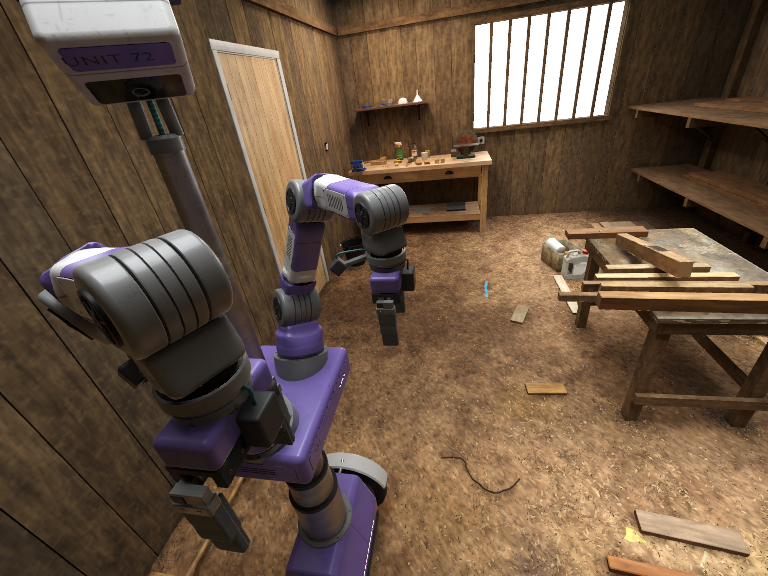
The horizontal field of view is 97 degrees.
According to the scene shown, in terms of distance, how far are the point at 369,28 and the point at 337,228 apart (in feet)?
7.533

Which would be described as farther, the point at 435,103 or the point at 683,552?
the point at 435,103

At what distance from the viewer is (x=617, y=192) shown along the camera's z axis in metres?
4.336

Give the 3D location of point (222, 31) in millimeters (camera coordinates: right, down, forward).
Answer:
(-960, -1525, 2008)

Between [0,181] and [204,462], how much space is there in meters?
1.349

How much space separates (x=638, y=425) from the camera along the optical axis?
71.07 inches

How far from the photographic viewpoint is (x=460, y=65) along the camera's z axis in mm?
3925

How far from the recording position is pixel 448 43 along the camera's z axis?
383.8cm

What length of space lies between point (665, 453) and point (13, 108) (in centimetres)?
294.3

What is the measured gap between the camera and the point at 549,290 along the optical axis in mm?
3006

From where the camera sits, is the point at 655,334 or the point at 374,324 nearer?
the point at 655,334

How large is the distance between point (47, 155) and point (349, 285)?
2.531 meters

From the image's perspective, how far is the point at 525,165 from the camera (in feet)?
14.284

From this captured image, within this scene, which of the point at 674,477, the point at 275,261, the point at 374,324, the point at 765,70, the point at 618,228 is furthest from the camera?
the point at 765,70

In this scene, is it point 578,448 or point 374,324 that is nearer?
point 578,448

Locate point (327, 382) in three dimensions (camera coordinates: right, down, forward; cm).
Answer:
(-15.3, 25.5, 91.3)

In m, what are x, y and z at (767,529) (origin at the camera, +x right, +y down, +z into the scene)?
(1.540, 0.970, 1.356)

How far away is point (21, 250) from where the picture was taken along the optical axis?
1057 millimetres

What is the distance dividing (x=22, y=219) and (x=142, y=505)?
48.09 inches

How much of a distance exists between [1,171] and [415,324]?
2365 mm

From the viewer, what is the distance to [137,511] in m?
1.432

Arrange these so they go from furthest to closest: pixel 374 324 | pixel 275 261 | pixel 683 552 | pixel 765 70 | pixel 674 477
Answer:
pixel 765 70
pixel 374 324
pixel 275 261
pixel 674 477
pixel 683 552

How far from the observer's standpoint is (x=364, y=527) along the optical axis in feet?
4.264
